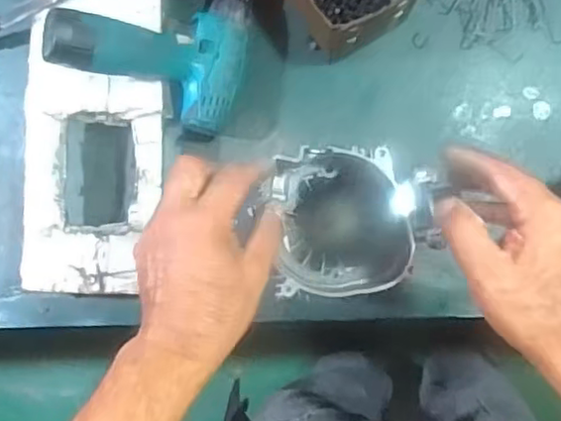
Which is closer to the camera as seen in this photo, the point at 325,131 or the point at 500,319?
the point at 500,319

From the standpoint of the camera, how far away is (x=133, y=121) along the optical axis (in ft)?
2.14

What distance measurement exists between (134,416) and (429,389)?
759 millimetres

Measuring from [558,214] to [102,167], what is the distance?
19.47 inches

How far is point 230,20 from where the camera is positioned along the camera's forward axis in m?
0.65

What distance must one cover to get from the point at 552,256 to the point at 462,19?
0.37m

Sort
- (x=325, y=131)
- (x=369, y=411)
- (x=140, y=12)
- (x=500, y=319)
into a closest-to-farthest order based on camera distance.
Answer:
(x=500, y=319) < (x=140, y=12) < (x=325, y=131) < (x=369, y=411)

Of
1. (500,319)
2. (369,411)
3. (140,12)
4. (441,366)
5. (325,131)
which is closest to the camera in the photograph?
(500,319)

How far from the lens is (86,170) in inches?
28.01

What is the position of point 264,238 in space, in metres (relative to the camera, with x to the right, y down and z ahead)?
(-0.011, 0.019, 0.433)

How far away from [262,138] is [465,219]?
1.090ft

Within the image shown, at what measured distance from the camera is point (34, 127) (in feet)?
2.15

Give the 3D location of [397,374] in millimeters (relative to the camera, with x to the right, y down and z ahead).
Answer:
(248, 347, 1378)

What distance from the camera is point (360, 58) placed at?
68.6 centimetres

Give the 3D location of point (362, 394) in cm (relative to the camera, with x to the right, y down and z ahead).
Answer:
(13.5, 30.3, 107.6)

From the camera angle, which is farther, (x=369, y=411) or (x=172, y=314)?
(x=369, y=411)

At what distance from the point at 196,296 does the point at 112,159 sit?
14.41 inches

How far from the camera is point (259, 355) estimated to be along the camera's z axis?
55.99 inches

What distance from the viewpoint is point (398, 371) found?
1.38 meters

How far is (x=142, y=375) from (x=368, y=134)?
0.40m

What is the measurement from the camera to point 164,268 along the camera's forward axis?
41.2 centimetres

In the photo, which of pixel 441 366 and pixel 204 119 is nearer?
pixel 204 119

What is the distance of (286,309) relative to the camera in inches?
26.61
